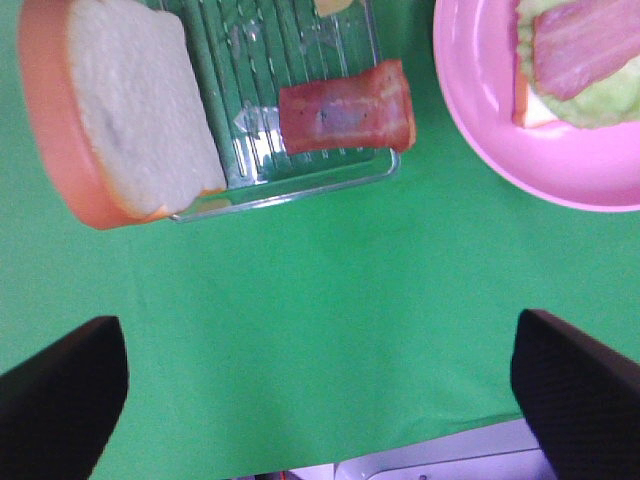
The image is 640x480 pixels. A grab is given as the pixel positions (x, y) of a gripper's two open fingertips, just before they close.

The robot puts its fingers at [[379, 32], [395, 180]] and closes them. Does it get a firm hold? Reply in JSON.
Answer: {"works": true}

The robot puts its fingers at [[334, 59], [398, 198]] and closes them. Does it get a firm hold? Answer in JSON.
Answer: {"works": false, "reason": "slips"}

